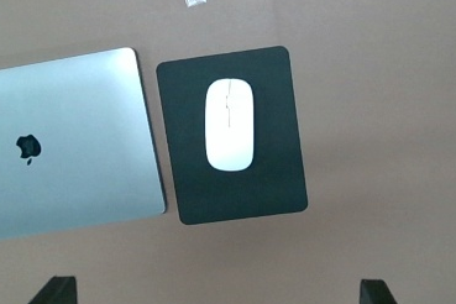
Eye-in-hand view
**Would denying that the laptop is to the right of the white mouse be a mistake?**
No

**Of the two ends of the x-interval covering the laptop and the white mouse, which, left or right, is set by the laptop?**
Left

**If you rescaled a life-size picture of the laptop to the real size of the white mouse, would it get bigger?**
No

